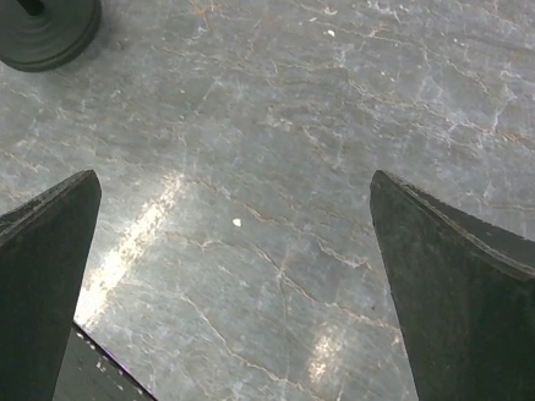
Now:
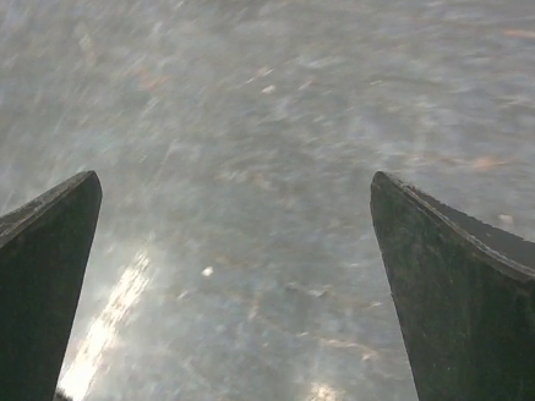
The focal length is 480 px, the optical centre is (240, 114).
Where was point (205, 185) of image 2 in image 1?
[246, 129]
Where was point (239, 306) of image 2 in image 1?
[266, 264]
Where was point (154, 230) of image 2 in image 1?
[185, 170]
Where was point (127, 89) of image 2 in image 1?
[175, 13]
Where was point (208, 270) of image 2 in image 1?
[238, 221]
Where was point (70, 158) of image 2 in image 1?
[106, 80]
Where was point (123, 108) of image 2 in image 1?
[167, 33]
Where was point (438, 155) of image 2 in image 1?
[516, 134]
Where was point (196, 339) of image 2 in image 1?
[216, 290]
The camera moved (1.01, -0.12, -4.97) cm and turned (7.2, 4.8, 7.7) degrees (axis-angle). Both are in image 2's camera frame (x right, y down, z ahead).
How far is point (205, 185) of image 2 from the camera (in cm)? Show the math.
In image 1: (246, 129)
Lens distortion: small
Without the rotation = (246, 129) rotated by (-7.2, -4.8, -7.7) degrees = (212, 192)
Disparity in x = 212 - 205 = 7 px, too small to triangulate
Depth: about 49.0 cm
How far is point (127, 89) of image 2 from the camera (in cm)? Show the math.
In image 1: (175, 13)
Lens distortion: small
Without the rotation = (175, 13) rotated by (-7.2, -4.8, -7.7) degrees = (126, 86)
Disparity in y = 86 - 89 = -3 px, too small to triangulate
Depth: about 54.6 cm
